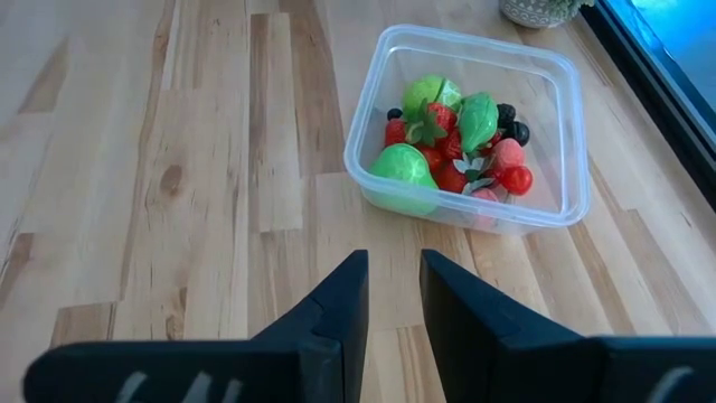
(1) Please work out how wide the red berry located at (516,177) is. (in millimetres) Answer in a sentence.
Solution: To grasp the red berry located at (516,177), the gripper must open about 26 millimetres.
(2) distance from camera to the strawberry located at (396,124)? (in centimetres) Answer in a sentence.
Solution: The distance from the camera to the strawberry located at (396,124) is 31.9 centimetres.
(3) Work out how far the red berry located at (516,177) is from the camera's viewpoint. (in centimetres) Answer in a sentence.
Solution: The red berry located at (516,177) sits 30.4 centimetres from the camera.
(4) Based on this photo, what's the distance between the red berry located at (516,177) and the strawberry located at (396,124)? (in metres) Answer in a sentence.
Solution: The strawberry located at (396,124) lies at a distance from the red berry located at (516,177) of about 0.110 metres.
